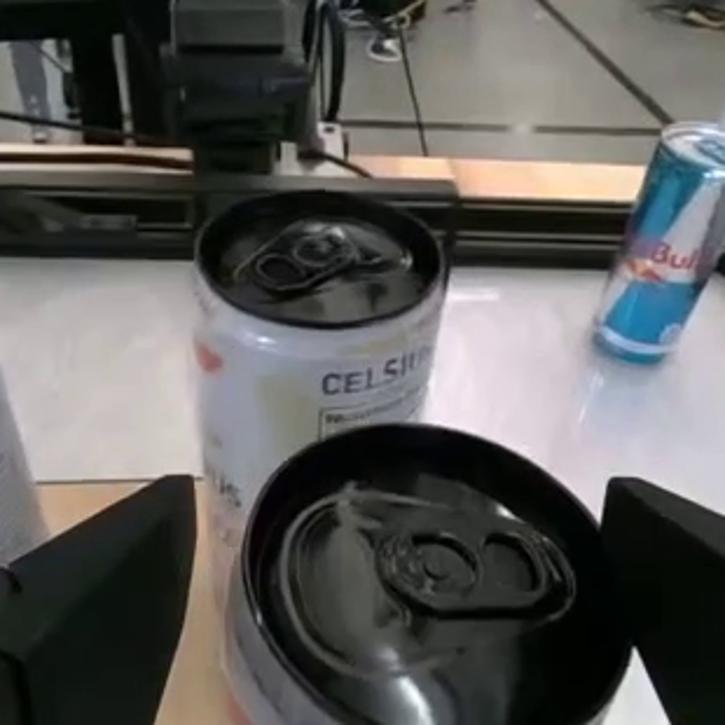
Q: Edge to edge, how wide is the blue-tabbed can located at <707, 157> in inches? A rough figure will do. Use a full sentence.
A: The real width of the blue-tabbed can located at <707, 157> is roughly 2 inches.
Q: What is the Euclidean distance between the blue-tabbed can located at <707, 157> and the dark-topped can located at <321, 267> in inches? A rough figure will do. Use a full sentence.
A: The distance of the blue-tabbed can located at <707, 157> from the dark-topped can located at <321, 267> is about 13 inches.
Q: Before I go further, how long is the blue-tabbed can located at <707, 157> in inches? A rough figure will do. Use a full sentence.
A: Tip to tip, the blue-tabbed can located at <707, 157> measures about 6 inches.
Q: Say the depth of the blue-tabbed can located at <707, 157>. [inches] A rough figure will do. Use a full sentence.
A: The z-distance from the camera to the blue-tabbed can located at <707, 157> is 16 inches.
